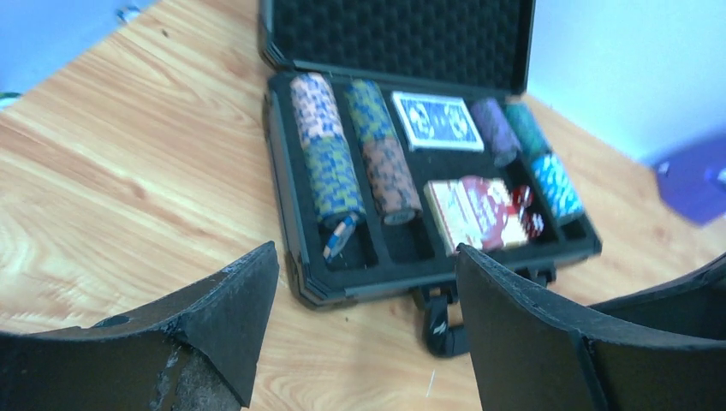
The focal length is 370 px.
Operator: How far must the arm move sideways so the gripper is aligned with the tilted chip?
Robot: About 1.9 cm to the left, I think.
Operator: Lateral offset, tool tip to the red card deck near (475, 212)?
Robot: For the red card deck near (475, 212): 9.3 cm to the right.
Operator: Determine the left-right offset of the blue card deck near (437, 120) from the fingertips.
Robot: 6.9 cm to the right or so.
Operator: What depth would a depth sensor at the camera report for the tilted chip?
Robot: About 26.5 cm.
